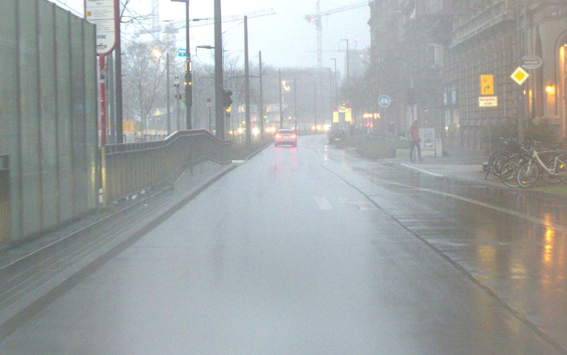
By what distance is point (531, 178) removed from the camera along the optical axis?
144 ft

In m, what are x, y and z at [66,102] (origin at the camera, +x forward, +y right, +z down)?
(17.23, -2.54, -0.87)

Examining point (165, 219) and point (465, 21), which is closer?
point (165, 219)

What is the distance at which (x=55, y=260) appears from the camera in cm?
1498

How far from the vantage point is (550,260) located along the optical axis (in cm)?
4391

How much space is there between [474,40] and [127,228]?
25813 millimetres

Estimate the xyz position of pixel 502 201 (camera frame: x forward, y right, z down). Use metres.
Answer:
(45.76, 6.81, 0.75)

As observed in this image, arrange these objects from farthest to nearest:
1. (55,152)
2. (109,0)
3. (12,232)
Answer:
(109,0)
(55,152)
(12,232)

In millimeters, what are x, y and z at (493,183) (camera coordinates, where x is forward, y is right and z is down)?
(44171, 6294, 180)

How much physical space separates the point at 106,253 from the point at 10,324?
19.3 ft

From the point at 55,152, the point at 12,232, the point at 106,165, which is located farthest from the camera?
the point at 106,165

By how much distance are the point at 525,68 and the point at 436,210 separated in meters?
5.00

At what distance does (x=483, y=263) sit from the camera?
45.6m

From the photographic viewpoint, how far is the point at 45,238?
16159 mm

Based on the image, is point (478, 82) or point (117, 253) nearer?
point (117, 253)

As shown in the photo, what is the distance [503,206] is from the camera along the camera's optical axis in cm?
4412

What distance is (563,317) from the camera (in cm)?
4369

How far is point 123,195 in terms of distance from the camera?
21.9 metres

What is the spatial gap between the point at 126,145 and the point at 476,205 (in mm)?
23530

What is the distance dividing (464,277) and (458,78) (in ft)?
20.2

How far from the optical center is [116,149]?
21.2m

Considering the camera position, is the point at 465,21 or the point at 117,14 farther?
the point at 465,21

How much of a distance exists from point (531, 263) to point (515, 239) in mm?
862
